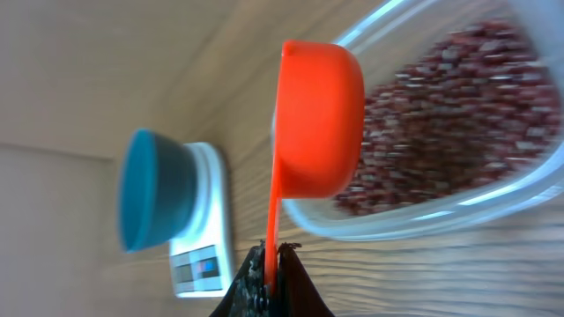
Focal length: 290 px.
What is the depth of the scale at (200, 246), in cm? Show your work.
Real span ≈ 21.1 cm
Edge pixels: (201, 143), (201, 297)
Span in the image = 297 − 143 = 154 px
Distance = focal length × real span / span in the image = 290 × 21.1 / 154 = 39.7 cm
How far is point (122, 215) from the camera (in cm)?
43.4
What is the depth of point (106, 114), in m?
0.76
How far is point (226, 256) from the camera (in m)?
0.35
